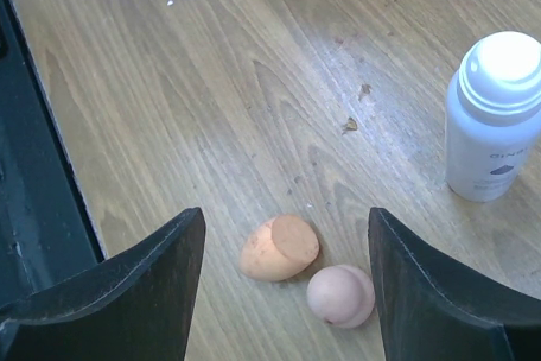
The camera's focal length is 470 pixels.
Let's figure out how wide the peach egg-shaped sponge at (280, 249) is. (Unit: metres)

Approx. 0.037m.

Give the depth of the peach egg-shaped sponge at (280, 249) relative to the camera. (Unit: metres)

Approx. 0.290m.

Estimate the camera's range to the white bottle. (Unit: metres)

Approx. 0.174m.

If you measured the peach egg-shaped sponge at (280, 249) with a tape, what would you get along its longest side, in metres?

Approx. 0.054m.

